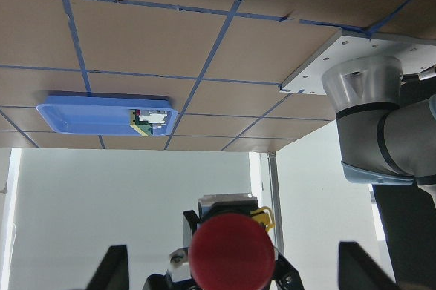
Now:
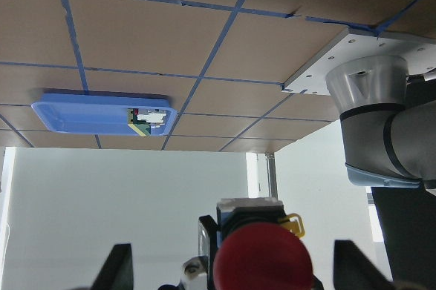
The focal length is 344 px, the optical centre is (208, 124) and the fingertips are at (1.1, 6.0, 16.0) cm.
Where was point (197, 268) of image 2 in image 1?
[182, 258]
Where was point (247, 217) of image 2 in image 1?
[222, 210]
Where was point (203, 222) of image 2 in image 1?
[187, 216]
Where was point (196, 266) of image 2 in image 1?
[181, 256]
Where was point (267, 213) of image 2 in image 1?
[243, 206]
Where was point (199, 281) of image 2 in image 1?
[183, 269]
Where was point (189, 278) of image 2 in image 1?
[174, 267]
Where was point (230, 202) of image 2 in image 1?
[211, 197]
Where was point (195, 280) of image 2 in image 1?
[180, 269]
